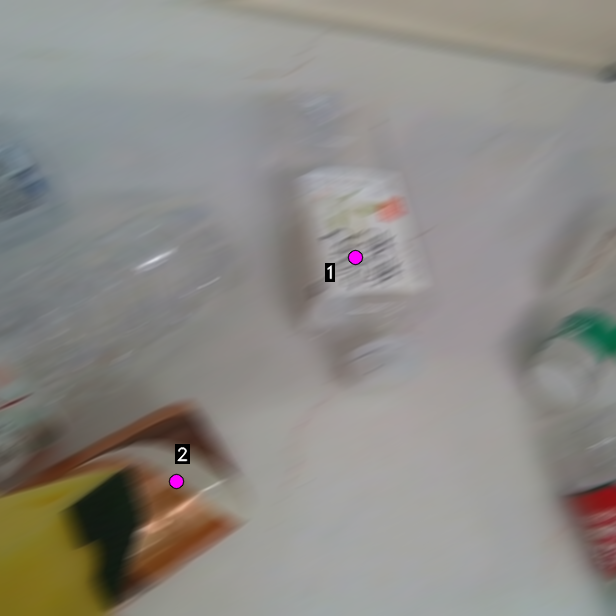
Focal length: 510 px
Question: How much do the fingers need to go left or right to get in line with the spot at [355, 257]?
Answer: 14 millimeters left.

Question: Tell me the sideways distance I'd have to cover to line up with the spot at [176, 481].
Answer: 72 millimeters left.

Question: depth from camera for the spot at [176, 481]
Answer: About 177 millimeters.

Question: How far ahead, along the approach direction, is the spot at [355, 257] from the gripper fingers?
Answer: About 190 millimeters.

